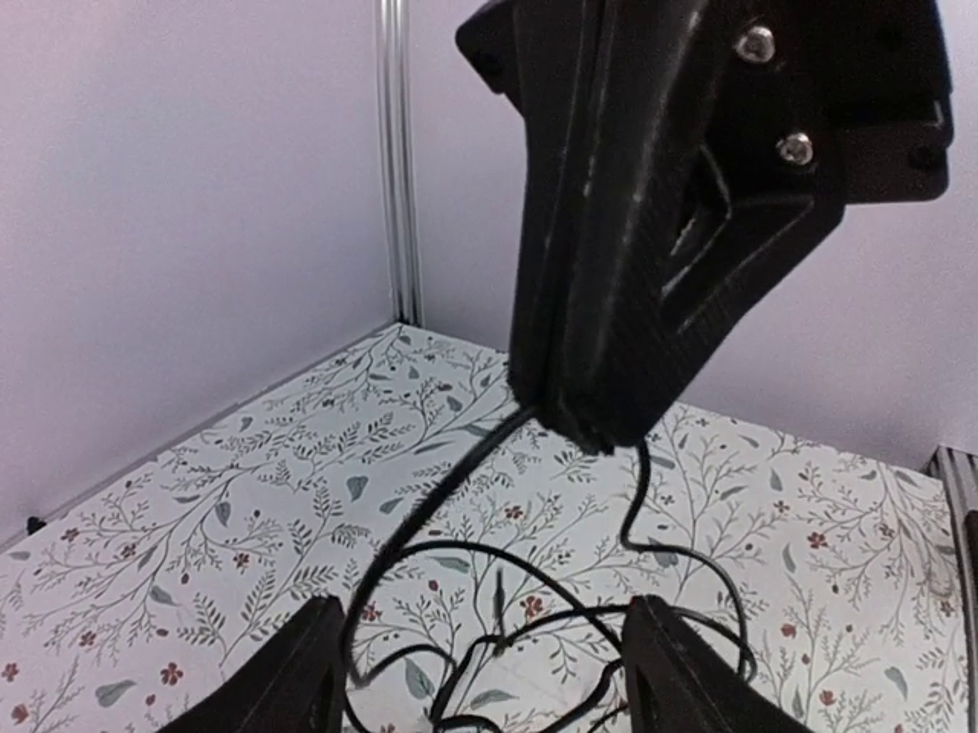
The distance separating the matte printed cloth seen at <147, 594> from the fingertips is 13.6 in.
